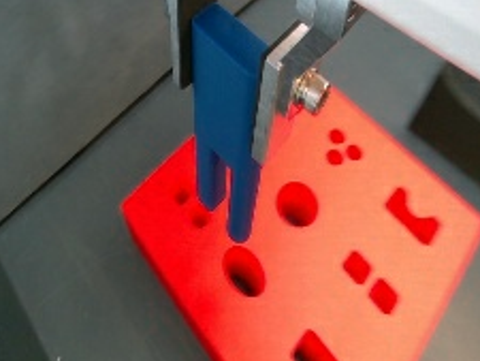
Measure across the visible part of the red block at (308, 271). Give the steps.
Physical span ≈ 24.4 cm
Edges: (204, 341), (443, 181)
Apparent span = √((443 - 204)² + (341 - 181)²) = 288 px
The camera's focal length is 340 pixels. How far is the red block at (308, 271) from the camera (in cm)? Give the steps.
Depth = focal length · physical span / apparent span = 340 · 24.4 / 288 = 28.8 cm
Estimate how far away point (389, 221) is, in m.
0.290
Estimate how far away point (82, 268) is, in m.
0.326
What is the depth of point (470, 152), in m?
0.353
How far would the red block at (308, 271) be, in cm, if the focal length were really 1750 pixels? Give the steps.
Depth = focal length · physical span / apparent span = 1750 · 24.4 / 288 = 148.3 cm
